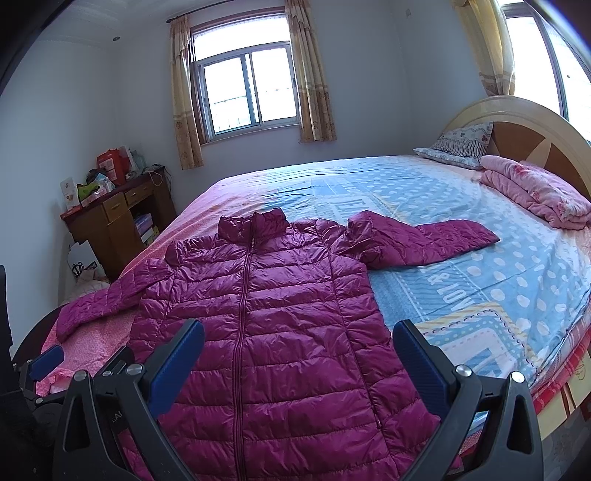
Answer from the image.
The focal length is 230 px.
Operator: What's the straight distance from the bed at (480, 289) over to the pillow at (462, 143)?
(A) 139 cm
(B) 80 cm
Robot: A
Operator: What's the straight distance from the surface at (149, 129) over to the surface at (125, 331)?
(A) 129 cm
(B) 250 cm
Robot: B
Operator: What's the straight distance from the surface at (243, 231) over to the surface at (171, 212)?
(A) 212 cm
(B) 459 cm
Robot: A
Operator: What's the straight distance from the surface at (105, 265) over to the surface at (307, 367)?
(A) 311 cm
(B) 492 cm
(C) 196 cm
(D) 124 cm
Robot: C
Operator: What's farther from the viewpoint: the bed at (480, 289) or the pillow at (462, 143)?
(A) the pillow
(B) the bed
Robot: A
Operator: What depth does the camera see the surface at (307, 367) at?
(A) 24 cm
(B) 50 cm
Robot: A
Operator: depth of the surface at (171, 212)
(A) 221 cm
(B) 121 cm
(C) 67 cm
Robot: A
